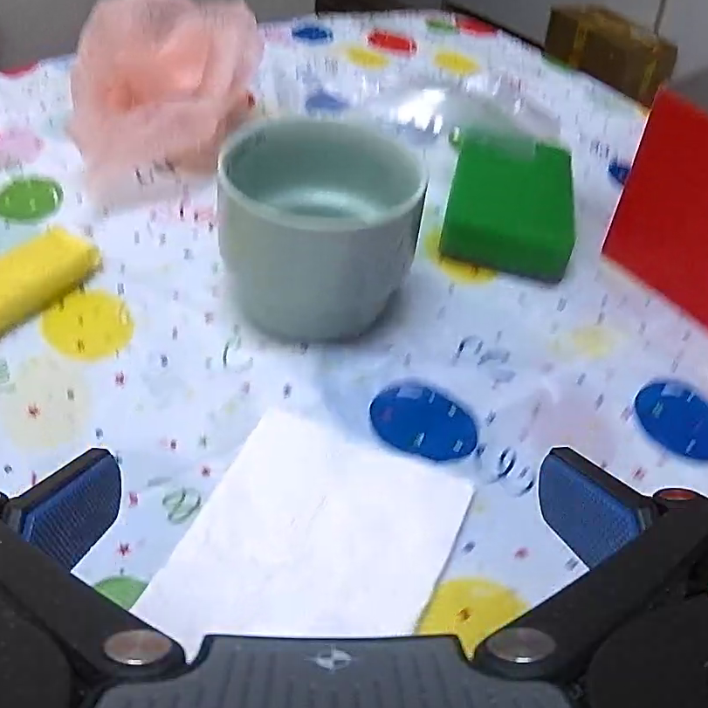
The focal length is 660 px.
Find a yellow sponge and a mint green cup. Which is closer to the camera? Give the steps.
Yellow sponge: at (29, 278), depth ≈ 28.6 cm
Mint green cup: at (319, 198), depth ≈ 31.5 cm
Depths: 28.6 < 31.5
Closer: yellow sponge
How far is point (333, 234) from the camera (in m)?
0.235
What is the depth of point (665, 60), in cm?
176.2
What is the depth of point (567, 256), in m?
0.316
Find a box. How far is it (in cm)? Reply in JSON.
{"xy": [596, 41], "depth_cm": 174.4}
